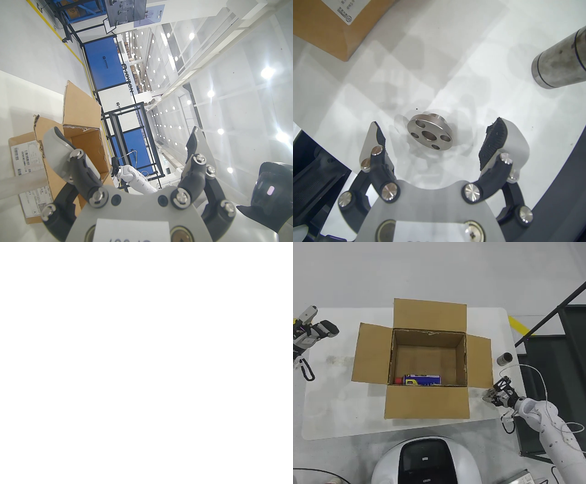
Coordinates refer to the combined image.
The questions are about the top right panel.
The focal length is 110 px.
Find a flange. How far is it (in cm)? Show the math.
Location: (430, 135)
Edges: (411, 118), (452, 142)
Apparent size = √((452 − 411)² + (142 − 118)²) = 48 px
True size ≈ 5.4 cm
Distance = focal length × true size ÷ apparent size = 110 × 5.4 ÷ 48 = 12.4 cm
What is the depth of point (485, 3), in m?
0.15
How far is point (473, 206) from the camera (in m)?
0.05
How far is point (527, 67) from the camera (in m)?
0.15
